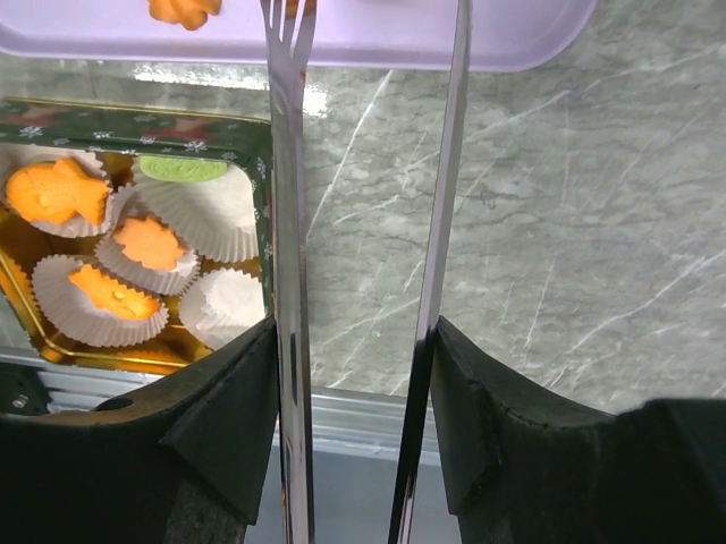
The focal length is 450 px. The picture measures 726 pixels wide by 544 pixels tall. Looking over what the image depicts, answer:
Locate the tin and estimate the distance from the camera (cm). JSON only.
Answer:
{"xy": [136, 122], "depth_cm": 23.2}

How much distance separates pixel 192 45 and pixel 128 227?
0.118 m

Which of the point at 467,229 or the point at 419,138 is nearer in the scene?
the point at 419,138

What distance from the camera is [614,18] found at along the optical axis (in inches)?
8.08

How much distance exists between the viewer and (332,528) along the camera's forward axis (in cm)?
56.0

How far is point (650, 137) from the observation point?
23.7 centimetres

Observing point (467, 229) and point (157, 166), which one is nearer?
point (157, 166)

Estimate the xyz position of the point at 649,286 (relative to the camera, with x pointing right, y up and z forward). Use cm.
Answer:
(18.6, -1.1, 29.6)

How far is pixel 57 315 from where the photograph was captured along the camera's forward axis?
1.028 ft

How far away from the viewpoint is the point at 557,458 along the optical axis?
0.048m

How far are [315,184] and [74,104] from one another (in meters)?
0.143

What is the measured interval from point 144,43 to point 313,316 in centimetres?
20.2

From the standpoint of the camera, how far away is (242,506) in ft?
0.328

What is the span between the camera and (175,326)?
1.103 feet

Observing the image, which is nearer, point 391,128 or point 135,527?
point 135,527

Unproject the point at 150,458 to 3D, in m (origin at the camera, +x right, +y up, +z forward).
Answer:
(-0.030, -0.026, 0.060)

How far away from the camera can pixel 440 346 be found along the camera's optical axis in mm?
119

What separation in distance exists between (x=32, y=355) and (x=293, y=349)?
0.390 metres
